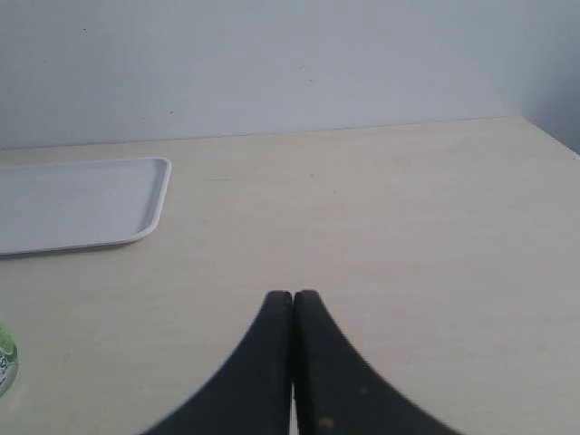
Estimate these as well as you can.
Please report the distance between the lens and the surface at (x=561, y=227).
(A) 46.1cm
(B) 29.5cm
(A) 46.1cm
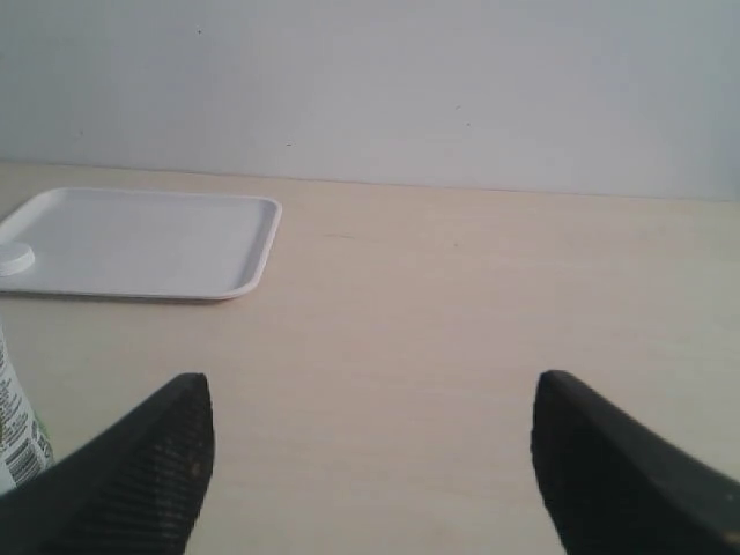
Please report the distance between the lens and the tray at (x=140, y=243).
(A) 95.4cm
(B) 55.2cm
(B) 55.2cm
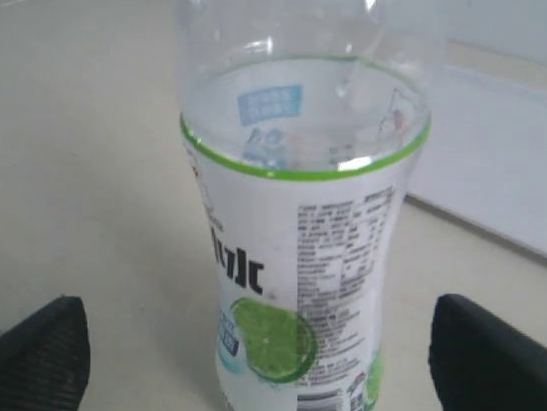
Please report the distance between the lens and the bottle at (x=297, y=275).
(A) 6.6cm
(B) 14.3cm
(B) 14.3cm
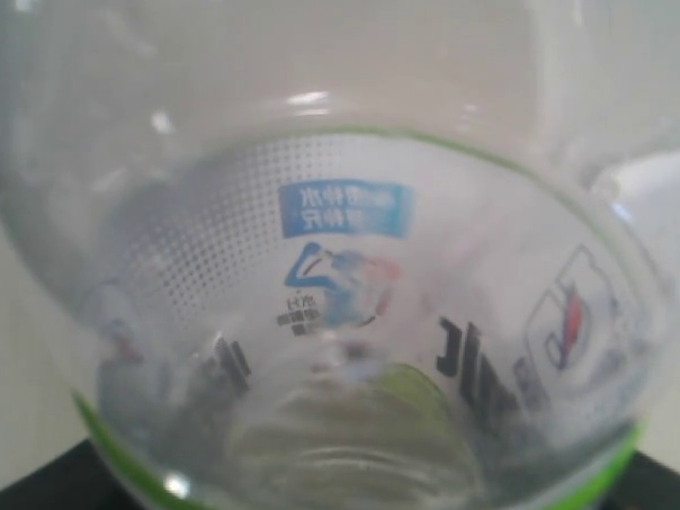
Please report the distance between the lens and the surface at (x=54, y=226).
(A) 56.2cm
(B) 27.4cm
(B) 27.4cm
